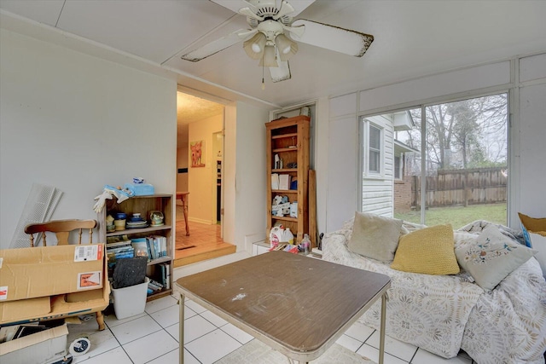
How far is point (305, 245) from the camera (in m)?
3.592
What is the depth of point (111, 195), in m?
2.376
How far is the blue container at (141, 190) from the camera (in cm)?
261.0
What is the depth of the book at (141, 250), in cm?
267.0
